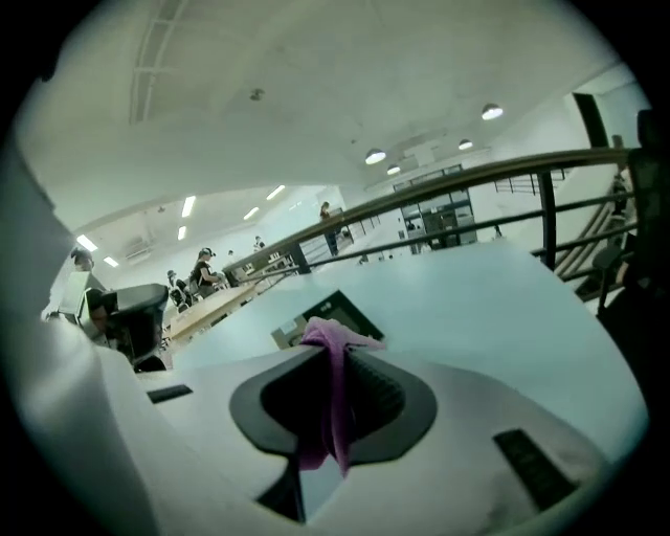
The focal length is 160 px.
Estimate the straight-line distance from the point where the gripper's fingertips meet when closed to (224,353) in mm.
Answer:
523

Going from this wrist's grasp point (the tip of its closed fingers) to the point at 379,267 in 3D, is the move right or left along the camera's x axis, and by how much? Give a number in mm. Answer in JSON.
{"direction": "right", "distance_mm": 192}

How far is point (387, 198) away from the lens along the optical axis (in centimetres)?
65.7

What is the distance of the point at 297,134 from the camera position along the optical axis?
2.916 metres

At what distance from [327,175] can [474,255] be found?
4.427m

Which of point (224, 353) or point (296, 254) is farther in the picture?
point (296, 254)

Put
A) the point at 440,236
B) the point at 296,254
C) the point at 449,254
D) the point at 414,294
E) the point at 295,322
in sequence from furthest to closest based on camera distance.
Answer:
the point at 296,254 > the point at 440,236 > the point at 449,254 > the point at 414,294 > the point at 295,322

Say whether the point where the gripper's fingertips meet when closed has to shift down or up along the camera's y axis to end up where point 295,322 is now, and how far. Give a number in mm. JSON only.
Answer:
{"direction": "down", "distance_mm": 50}

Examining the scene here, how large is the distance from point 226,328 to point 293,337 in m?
0.564

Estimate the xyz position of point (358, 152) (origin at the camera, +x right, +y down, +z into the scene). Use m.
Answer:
(0.714, -3.517, 4.351)

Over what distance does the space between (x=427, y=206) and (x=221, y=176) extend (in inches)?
285.24

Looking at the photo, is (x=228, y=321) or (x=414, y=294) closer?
(x=414, y=294)

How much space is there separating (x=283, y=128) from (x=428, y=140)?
4.808 metres

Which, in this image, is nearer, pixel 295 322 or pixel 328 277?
pixel 295 322

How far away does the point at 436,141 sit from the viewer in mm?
4120

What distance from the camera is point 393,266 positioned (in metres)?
0.604

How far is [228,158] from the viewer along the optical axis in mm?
1957

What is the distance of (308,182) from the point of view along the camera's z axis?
3.532 meters

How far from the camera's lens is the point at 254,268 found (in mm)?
2633

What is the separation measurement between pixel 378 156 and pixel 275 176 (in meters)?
2.477

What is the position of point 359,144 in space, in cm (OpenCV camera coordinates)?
(69.9, -350.5, 398.9)

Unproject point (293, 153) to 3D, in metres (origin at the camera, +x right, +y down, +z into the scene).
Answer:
(-0.926, -2.423, 2.990)

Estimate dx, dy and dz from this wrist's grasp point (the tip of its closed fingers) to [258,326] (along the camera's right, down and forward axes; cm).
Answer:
(-28.3, 18.0, 42.5)

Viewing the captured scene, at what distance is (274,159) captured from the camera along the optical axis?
8.764 feet

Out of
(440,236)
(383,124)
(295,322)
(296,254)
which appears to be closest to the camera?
(295,322)

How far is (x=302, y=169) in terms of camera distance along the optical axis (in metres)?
3.289

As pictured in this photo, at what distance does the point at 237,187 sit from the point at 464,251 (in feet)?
9.726
